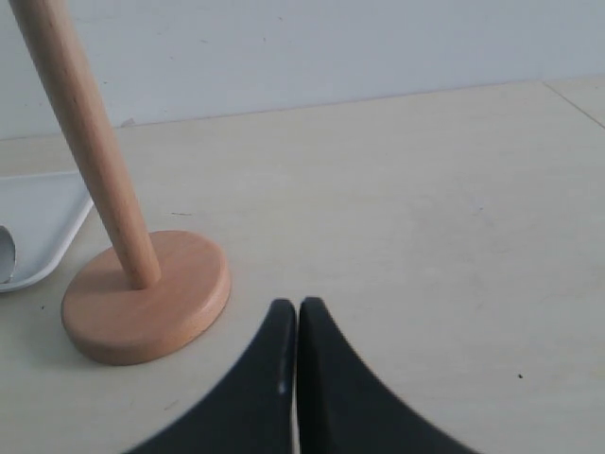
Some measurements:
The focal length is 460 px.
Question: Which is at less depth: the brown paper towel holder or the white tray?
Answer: the brown paper towel holder

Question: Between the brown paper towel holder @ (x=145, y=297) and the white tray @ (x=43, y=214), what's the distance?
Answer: around 22.5 centimetres

